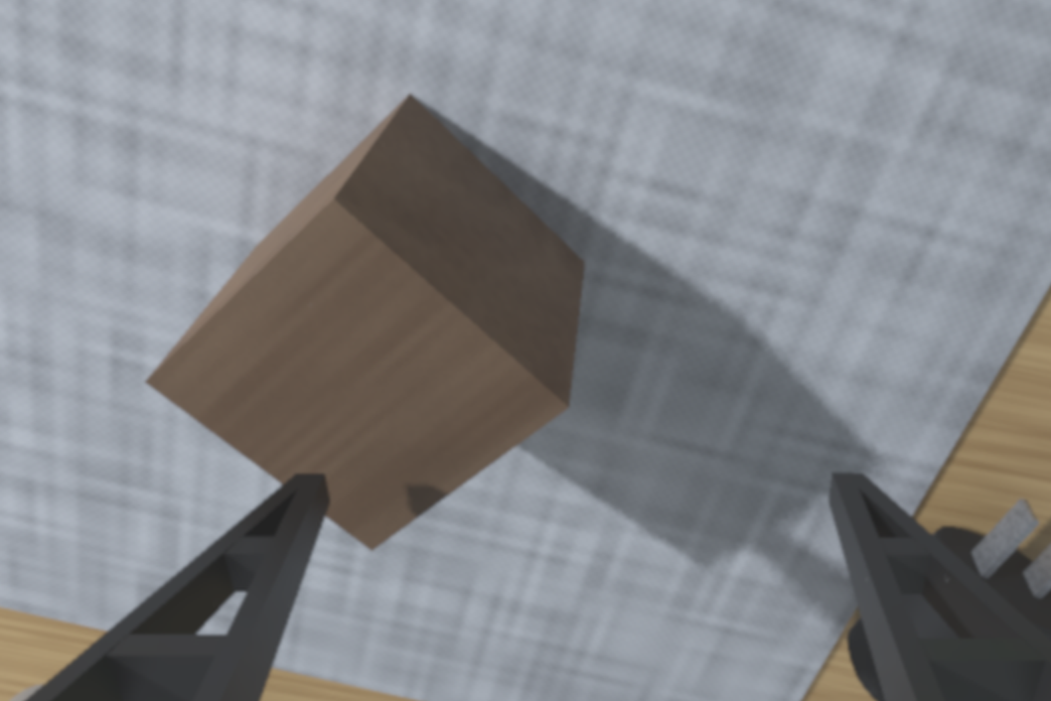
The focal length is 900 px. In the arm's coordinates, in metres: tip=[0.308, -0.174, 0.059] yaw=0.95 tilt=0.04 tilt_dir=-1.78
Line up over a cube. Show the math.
Cube: at (387, 331)
Going straight down, the gripper lands at: (593, 297)
Gap right in the picture ≈ -0.026 m
Gap up in the picture ≈ 0.021 m, ignoring height (the point only appears below the landing spot because of the viewpoint)
Picture right, in the arm's axes = (cos(yaw), sin(yaw)) = (cos(0.95), sin(0.95)) = (0.582, 0.813)
Picture up, in the arm's axes = (-sin(yaw), cos(yaw)) = (-0.813, 0.582)
Move = gap right × picture right + gap up × picture up = -0.026 × (0.582, 0.813) + 0.021 × (-0.813, 0.582) = (-0.032, -0.009) m
New position = tip + move = (0.308, -0.174) + (-0.032, -0.009) = (0.276, -0.183) m
Length of the move = √((-0.032)² + (-0.009)²) = 0.033 m
Already lined up (within 0.02 m)? 0.033 ≥ 0.02, so no
